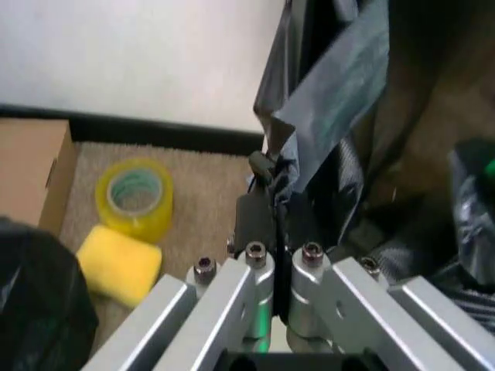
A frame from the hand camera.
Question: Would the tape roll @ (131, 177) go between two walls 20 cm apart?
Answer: Yes.

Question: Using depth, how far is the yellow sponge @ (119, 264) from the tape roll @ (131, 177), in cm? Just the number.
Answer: 13.5

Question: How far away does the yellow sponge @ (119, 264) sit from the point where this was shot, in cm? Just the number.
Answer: 35.6

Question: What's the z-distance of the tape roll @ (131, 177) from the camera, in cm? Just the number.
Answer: 44.8

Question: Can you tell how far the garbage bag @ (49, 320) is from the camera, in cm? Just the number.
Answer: 24.9

